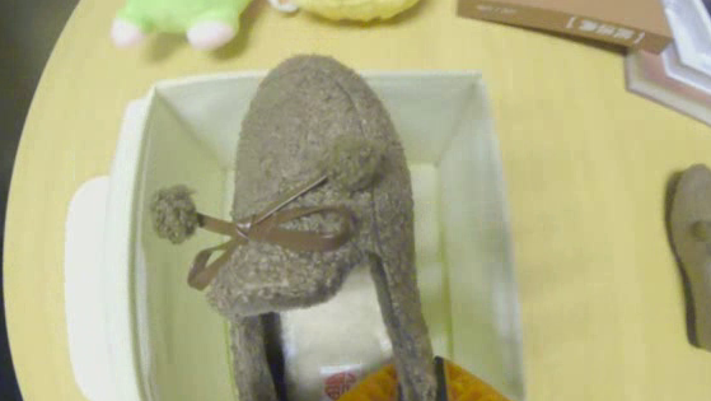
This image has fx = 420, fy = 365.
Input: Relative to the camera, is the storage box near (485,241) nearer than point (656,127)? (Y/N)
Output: Y
